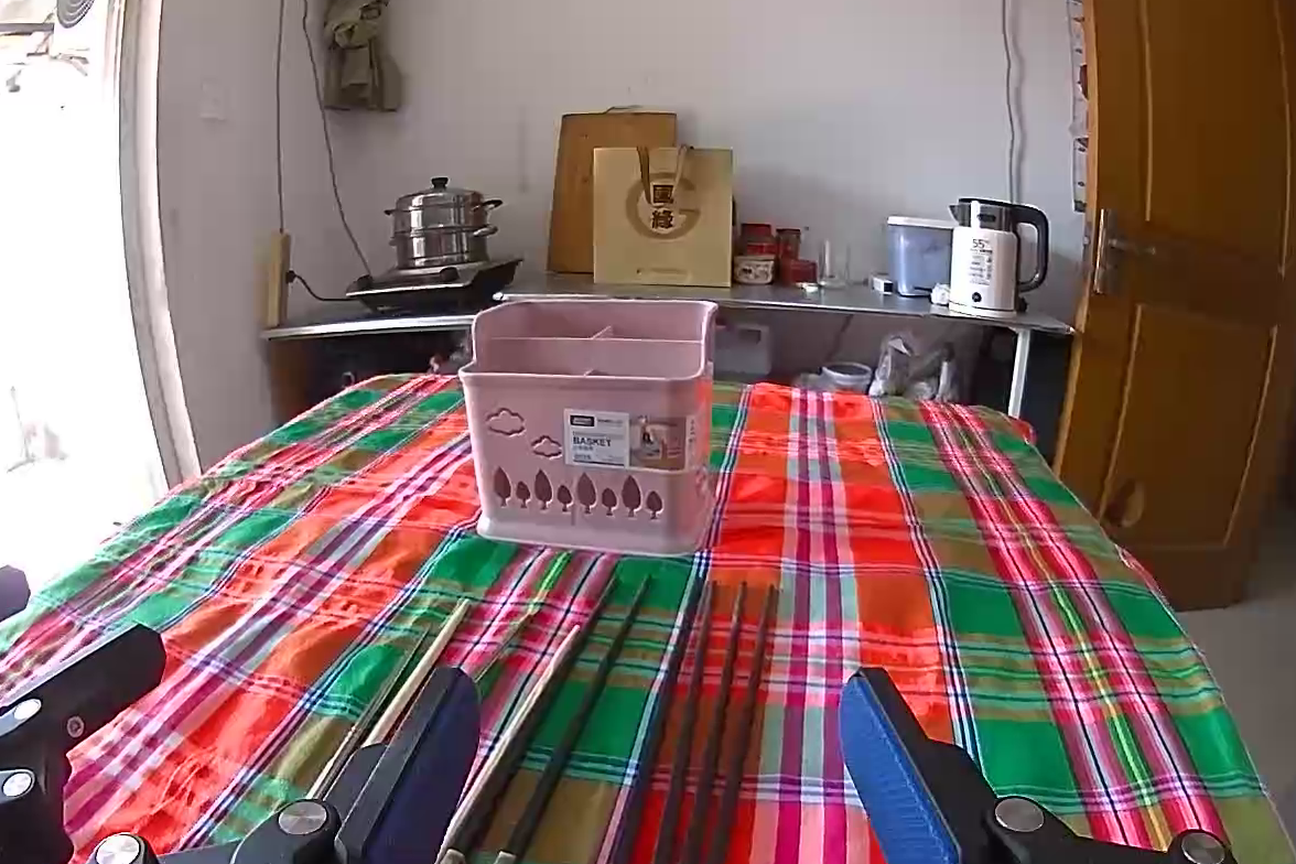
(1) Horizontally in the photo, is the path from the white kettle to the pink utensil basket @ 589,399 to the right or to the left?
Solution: Left.
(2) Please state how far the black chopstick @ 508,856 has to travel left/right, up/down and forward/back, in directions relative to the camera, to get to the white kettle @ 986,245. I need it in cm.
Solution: 70.4 centimetres to the right / 64.2 centimetres up / 93.1 centimetres forward.
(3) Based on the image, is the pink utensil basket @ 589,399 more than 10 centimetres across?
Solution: Yep.
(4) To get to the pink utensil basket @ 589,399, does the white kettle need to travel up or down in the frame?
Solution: Down.
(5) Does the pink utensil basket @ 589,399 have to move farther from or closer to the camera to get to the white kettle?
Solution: Farther.
